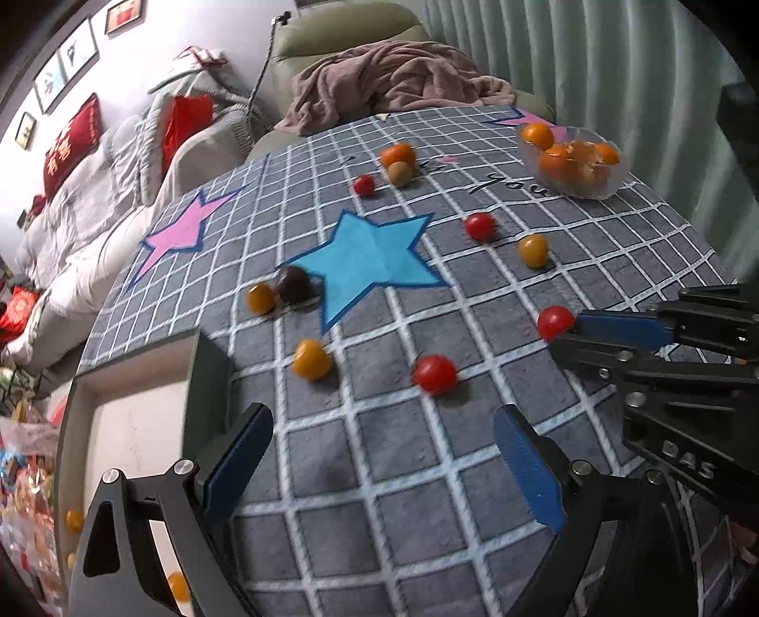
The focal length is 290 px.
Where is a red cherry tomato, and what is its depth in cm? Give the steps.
Position in the image: (433, 373)
Endpoints: (415, 364), (456, 384)
Span in the image = √((456 − 415)² + (384 − 364)²) = 46 px
Real span ≈ 2.2 cm
Depth = focal length × real span / span in the image = 290 × 2.2 / 46 = 13.9 cm
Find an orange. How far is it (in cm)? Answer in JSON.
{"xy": [536, 134], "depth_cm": 21.8}
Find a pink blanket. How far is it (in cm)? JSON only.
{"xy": [385, 76], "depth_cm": 63.5}
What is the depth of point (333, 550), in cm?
10.4
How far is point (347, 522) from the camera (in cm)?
11.2
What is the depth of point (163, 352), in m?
0.164
